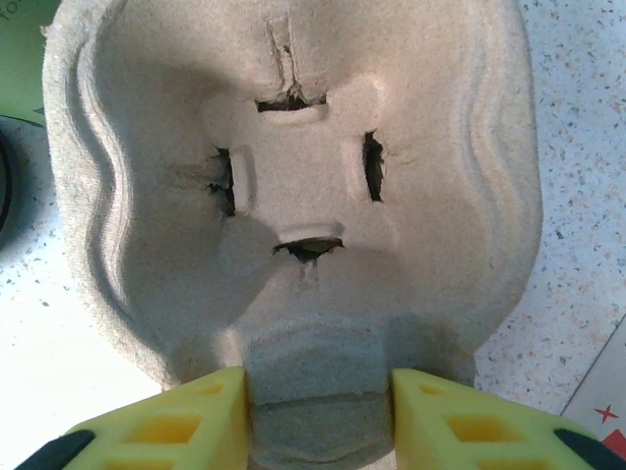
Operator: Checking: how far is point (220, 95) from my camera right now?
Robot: 5 inches.
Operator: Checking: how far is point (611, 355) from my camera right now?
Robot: 7 inches.
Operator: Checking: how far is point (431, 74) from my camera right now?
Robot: 4 inches.
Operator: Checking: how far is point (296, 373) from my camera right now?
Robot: 4 inches.
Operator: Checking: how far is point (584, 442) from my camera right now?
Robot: 2 inches.
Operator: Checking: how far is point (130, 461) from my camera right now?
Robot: 2 inches.
